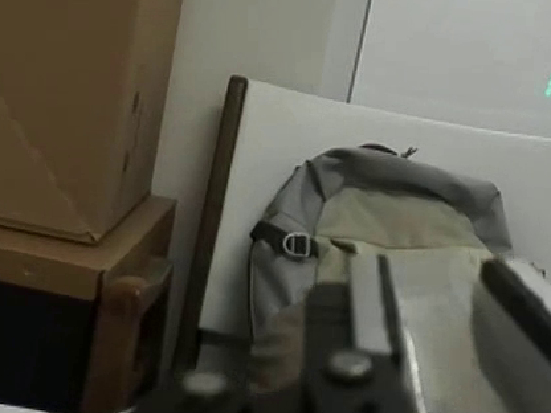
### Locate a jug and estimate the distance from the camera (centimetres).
I don't see any jug in this image.

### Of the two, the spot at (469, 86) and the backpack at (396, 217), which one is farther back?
The spot at (469, 86).

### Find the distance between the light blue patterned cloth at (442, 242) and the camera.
This image doesn't seem to have a light blue patterned cloth in it.

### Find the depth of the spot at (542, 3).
Roughly 172.3cm.

